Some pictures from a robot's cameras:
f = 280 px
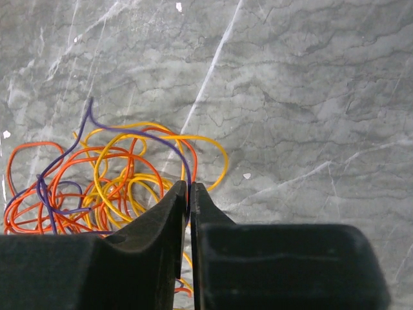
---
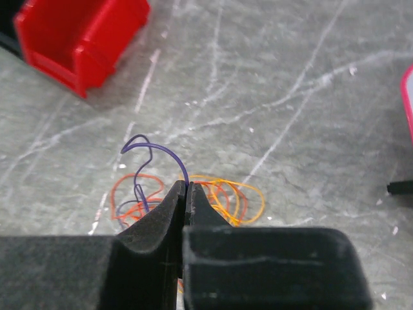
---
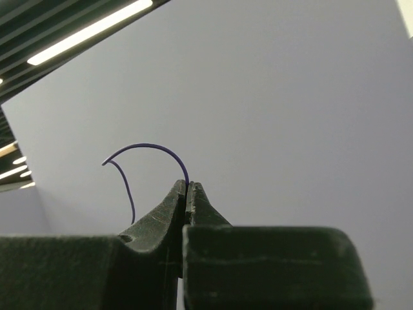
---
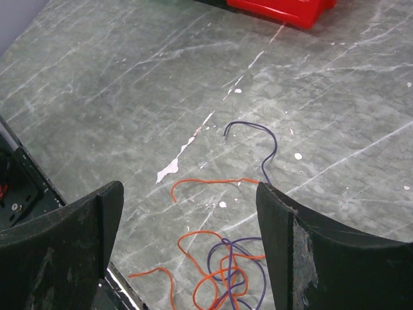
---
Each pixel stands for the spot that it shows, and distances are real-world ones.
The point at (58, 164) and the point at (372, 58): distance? Approximately 0.433 meters.
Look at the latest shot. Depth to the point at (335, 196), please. Approximately 0.271 meters.
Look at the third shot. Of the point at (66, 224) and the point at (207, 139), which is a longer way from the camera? The point at (66, 224).
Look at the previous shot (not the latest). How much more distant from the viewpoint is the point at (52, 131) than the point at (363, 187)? Approximately 0.258 meters.
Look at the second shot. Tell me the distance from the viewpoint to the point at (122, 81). Approximately 0.405 meters.
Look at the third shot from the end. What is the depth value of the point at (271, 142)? Approximately 0.342 meters.
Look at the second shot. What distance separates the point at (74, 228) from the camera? Approximately 0.372 meters.
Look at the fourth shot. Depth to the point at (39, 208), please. Approximately 0.385 meters.
